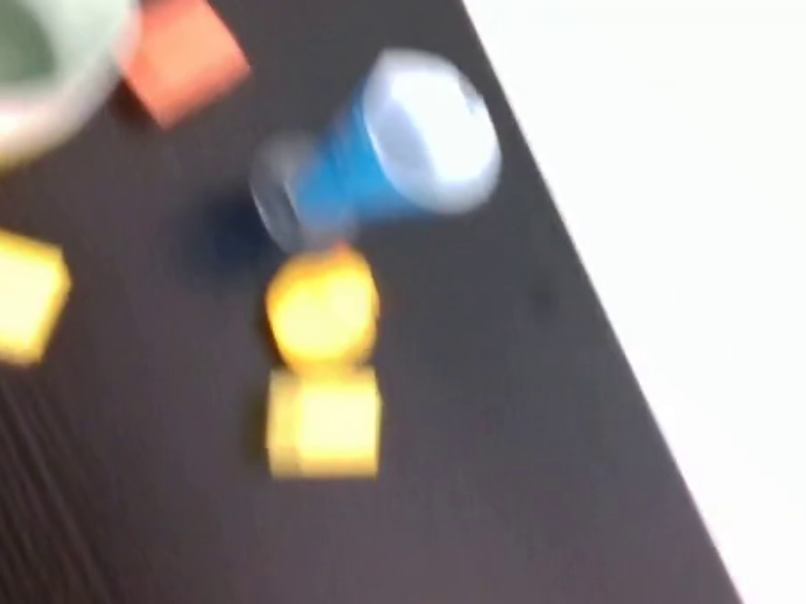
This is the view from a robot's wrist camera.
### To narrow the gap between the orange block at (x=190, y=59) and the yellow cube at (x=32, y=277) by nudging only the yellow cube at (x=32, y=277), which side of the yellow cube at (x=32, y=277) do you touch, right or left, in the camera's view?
left

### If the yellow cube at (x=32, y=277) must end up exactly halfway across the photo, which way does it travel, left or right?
right

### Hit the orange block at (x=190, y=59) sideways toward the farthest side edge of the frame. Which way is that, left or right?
right

